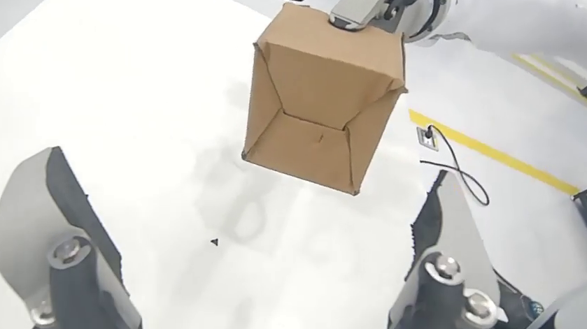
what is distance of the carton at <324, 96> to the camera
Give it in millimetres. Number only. 178
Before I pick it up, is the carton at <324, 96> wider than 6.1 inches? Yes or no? No.
